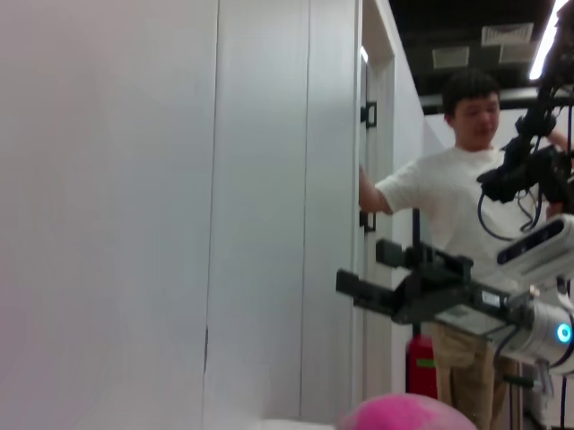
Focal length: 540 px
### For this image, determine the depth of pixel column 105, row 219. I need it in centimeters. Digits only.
46.7

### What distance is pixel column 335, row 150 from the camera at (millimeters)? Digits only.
1124

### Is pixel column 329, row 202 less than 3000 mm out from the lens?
yes

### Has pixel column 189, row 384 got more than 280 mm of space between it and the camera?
yes

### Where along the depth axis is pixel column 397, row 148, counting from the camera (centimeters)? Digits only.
192.8

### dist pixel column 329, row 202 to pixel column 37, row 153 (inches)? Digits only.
28.9

